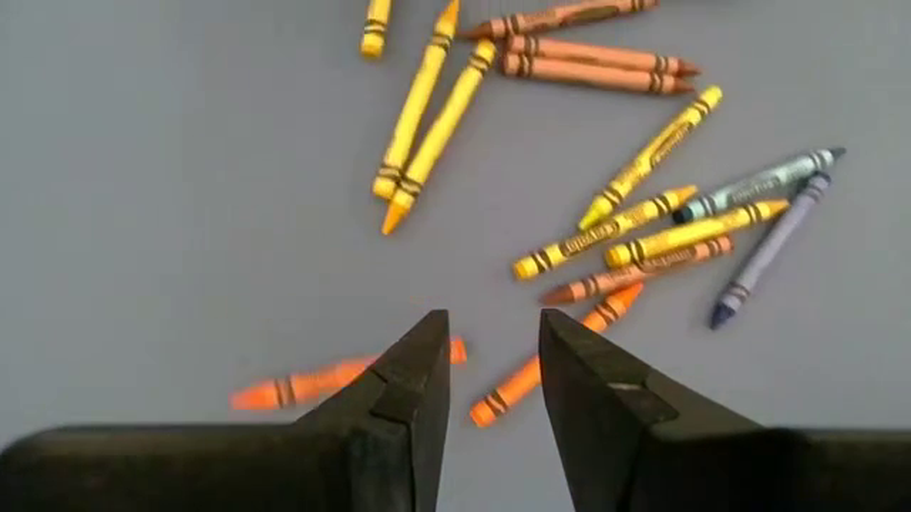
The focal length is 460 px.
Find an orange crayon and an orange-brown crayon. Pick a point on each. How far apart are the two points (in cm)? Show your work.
Orange crayon: pixel (514, 390), depth ≈ 19.0 cm
Orange-brown crayon: pixel (523, 66), depth ≈ 20.0 cm
Gap across the image ≈ 13.8 cm
Depth gap = 20.0 - 19.0 = 1.0 cm
Distance = √(gap across the image² + depth gap²) = √(13.8² + 1.0²) = 13.8 cm
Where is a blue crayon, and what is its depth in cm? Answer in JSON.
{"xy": [770, 179], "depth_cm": 21.3}
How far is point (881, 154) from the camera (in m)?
0.224
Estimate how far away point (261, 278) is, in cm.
18.7
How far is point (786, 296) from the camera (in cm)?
21.4
